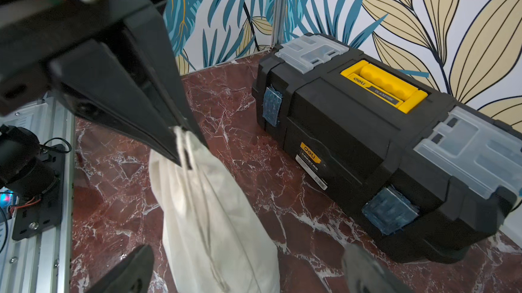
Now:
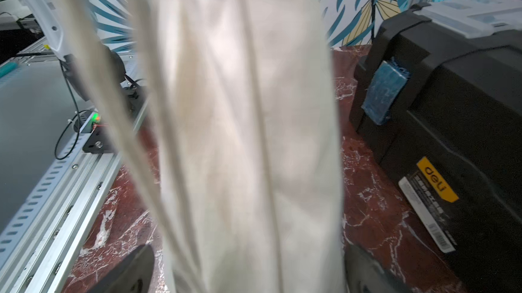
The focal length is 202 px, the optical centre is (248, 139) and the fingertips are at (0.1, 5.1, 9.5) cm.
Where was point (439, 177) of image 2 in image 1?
[311, 151]
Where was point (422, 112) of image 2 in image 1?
[294, 117]
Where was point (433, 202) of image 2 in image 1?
[312, 165]
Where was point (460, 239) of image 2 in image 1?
[327, 181]
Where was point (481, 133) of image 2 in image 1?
[319, 126]
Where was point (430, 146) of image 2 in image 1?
[302, 136]
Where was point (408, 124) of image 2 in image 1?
[289, 125]
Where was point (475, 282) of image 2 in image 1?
[338, 199]
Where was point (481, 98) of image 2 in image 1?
[314, 109]
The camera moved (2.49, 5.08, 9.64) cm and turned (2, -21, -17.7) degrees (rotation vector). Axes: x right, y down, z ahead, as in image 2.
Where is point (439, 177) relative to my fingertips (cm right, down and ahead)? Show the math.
In image 1: (311, 151)
Lens distortion: small
Corrected for the turn = (311, 151) rotated by (-2, 21, 17.7) degrees = (397, 197)
Parallax in x = 397 - 439 = -42 px
Pixels from centre = 397 - 248 = 149 px
Depth = (focal length * move right - pixels from centre * move ahead) / parallax = (202 * 2.49 - 149 * 9.64) / (-42) = (502.98 - 1436.36) / (-42) = -933.38 / (-42) = 22.2 cm
Right of the camera ≈ 21.1 cm
Down from the camera ≈ 3.8 cm
Offset = (right, down, depth) - fingertips = (21.1, 3.8, 22.2) - (0.1, 5.1, 9.5) = (21.0, -1.3, 12.7) cm
Between the fingers? no
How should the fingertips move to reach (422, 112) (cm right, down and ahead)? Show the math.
In image 1: (294, 117)
Lens distortion: small
Corrected for the turn = (294, 117) rotated by (-2, 21, 17.7) degrees = (386, 151)
Parallax in y = 151 - 112 = 39 px
Pixels from centre = 151 - 139 = 12 px
Depth = (focal length * move down - pixels from centre * move ahead) / parallax = (202 * 5.08 - 12 * 9.64) / 39 = (1026.16 - 115.68) / 39 = 910.48 / 39 = 23.3 cm
Right of the camera ≈ 20.2 cm
Down from the camera ≈ -2.9 cm
Offset = (right, down, depth) - fingertips = (20.2, -2.9, 23.3) - (0.1, 5.1, 9.5) = (20.1, -8.0, 13.8) cm
Between the fingers? no
